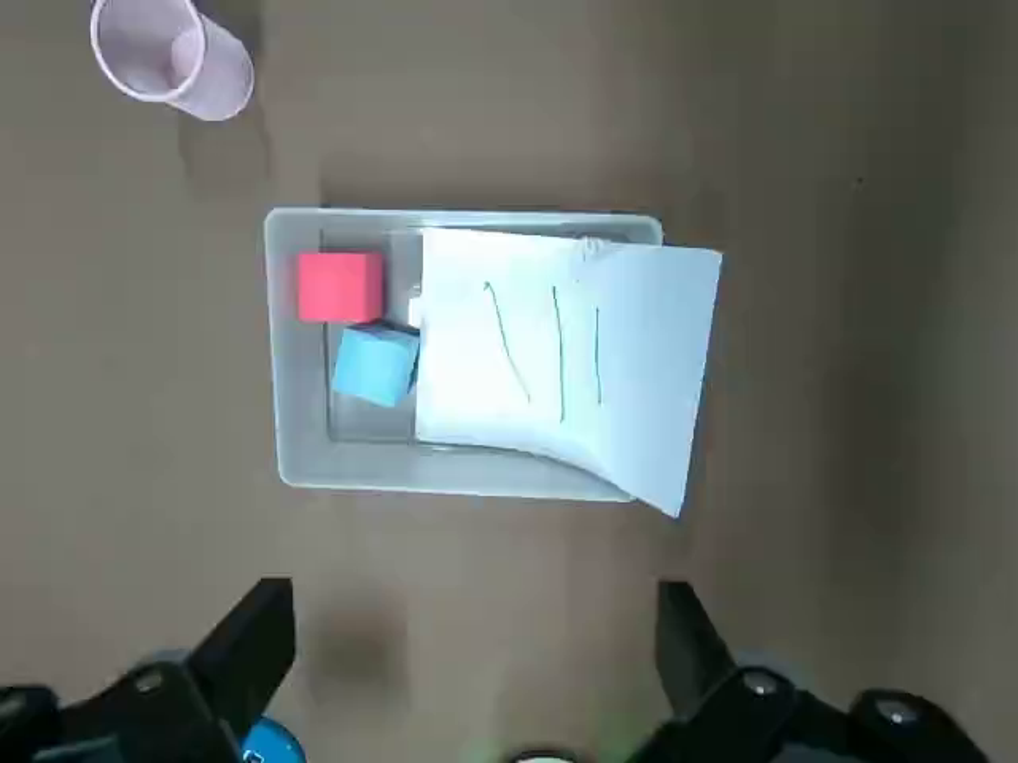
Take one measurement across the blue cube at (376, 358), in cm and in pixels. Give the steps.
Actual span ≈ 7.9 cm
Edges: (369, 403), (383, 323)
Apparent span = √((383 − 369)² + (403 − 323)²) = 81 px
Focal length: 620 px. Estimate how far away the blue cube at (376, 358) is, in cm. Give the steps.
Depth = focal length × actual span / apparent span = 620 × 7.9 / 81 = 60.5 cm
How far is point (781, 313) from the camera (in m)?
0.595
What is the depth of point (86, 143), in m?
0.593
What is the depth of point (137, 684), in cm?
9.5
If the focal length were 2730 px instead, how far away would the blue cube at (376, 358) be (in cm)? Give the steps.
Depth = focal length × actual span / apparent span = 2730 × 7.9 / 81 = 266.3 cm
